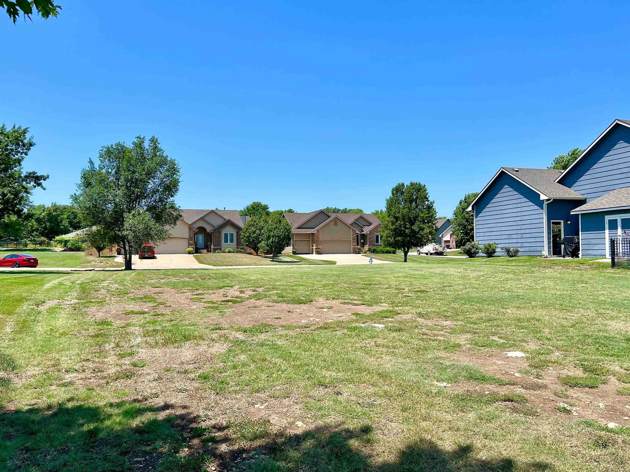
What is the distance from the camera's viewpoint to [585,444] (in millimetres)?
3139

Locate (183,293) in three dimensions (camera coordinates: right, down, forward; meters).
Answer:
(-4.27, 1.88, 12.96)

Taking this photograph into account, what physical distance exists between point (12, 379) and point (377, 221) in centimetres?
6654

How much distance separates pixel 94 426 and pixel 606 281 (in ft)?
49.2

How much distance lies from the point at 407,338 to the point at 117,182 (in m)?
28.5

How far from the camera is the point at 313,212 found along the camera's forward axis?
57935 millimetres

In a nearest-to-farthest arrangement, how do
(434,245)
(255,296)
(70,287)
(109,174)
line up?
1. (255,296)
2. (70,287)
3. (109,174)
4. (434,245)

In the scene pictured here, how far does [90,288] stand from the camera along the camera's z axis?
555 inches

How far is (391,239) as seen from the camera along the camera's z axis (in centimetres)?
3617

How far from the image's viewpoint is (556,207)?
24862 mm

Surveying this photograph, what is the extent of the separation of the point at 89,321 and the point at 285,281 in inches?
337

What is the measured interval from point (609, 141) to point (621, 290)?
1678 centimetres

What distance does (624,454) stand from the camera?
2.98 m

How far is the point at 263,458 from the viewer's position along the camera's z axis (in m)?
3.05

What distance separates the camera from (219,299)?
37.7ft

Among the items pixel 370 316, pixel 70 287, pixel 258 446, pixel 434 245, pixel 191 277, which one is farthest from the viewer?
pixel 434 245

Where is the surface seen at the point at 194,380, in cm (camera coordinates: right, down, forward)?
(-144, 174, 474)

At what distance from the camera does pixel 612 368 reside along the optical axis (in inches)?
190

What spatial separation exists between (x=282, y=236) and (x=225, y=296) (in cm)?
3211

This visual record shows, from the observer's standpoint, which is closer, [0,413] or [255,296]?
[0,413]

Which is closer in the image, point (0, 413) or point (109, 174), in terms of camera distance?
point (0, 413)

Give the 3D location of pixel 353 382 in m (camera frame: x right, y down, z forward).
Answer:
(0.45, 1.70, 4.54)

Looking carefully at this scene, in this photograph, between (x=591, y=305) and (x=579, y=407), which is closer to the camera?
(x=579, y=407)
